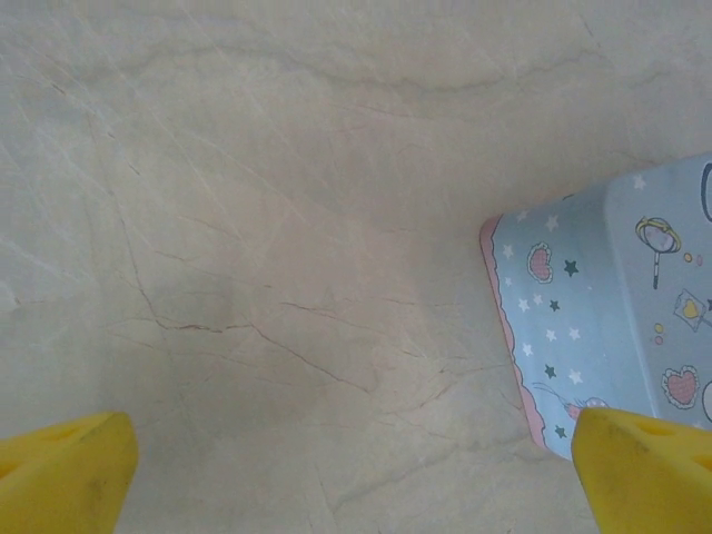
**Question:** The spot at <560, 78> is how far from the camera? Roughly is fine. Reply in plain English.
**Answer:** Close to 25 centimeters.

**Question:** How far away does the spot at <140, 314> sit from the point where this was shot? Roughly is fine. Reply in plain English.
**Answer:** Its depth is about 17 centimeters.

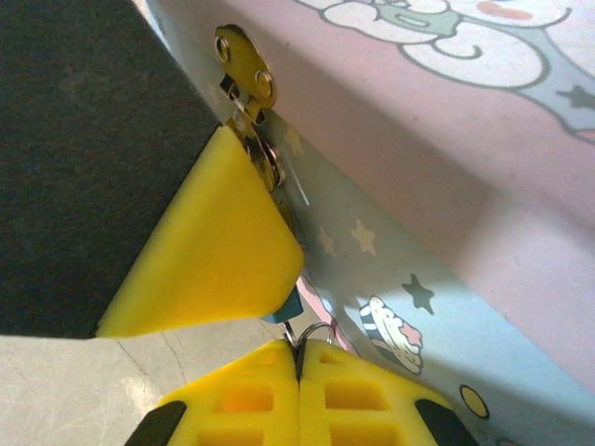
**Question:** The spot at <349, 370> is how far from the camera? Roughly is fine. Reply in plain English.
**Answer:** Close to 7 centimeters.

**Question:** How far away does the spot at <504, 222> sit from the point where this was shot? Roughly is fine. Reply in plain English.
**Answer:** Its depth is about 4 centimeters.

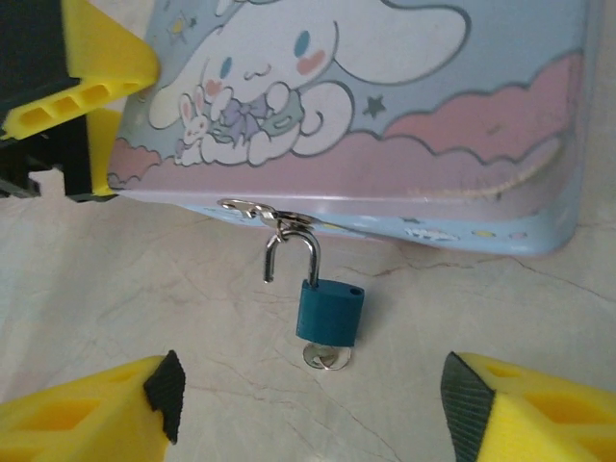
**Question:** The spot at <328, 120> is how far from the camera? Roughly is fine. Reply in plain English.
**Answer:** Close to 10 centimeters.

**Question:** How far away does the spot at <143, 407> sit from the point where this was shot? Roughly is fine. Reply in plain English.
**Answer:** Its depth is about 8 centimeters.

